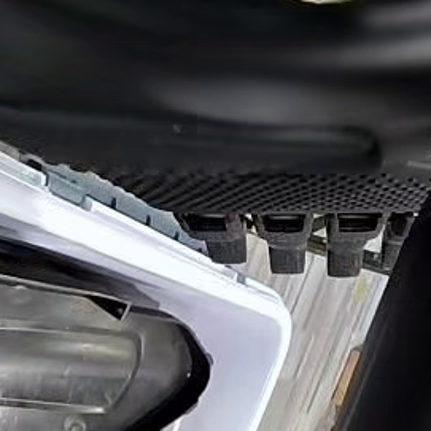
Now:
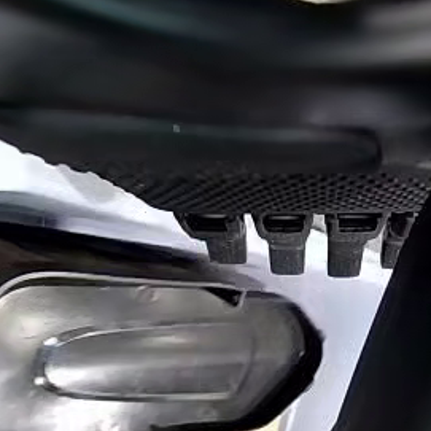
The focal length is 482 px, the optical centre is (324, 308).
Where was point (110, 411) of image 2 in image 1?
out of view
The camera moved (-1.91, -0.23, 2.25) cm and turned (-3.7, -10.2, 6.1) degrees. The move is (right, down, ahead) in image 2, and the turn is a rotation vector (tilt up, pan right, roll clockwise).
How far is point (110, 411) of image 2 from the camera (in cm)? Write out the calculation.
Match in image 1: out of view, so can't triangulate
Estimated depth: about 31.8 cm
